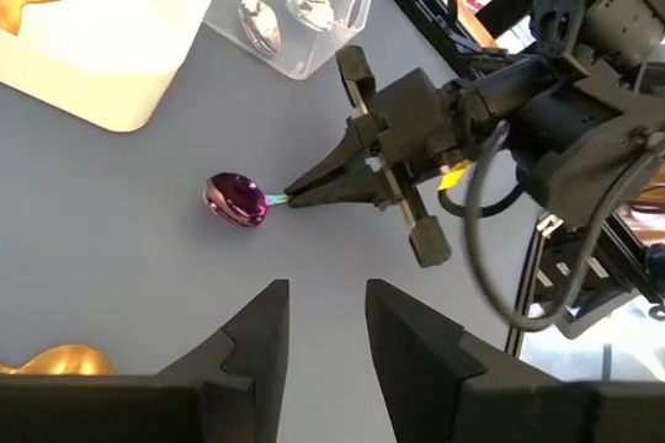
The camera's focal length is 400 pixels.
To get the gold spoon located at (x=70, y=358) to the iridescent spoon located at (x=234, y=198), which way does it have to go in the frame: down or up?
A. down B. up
B
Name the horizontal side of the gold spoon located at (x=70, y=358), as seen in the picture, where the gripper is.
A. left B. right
B
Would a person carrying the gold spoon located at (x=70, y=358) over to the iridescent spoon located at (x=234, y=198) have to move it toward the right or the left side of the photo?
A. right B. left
A
